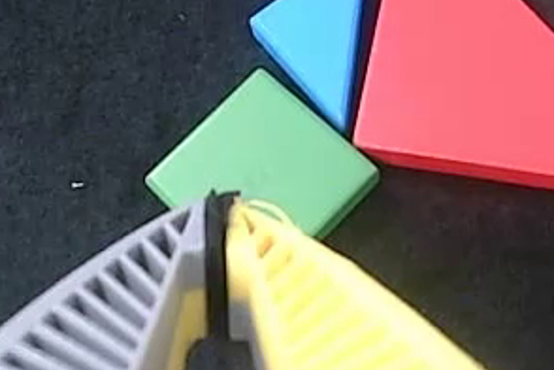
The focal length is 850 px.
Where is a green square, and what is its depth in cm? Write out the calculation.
Pixel: (262, 155)
Edge pixels: (203, 121), (325, 236)
Size in the image = sqrt((325 - 203)^2 + (236 - 121)^2) = 168 px
Actual size ≈ 3.5 cm
Depth = focal length * actual size / size in the image = 850 * 3.5 / 168 = 17.7 cm
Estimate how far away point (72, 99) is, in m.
0.194
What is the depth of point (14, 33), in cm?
20.6
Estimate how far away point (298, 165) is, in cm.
16.8
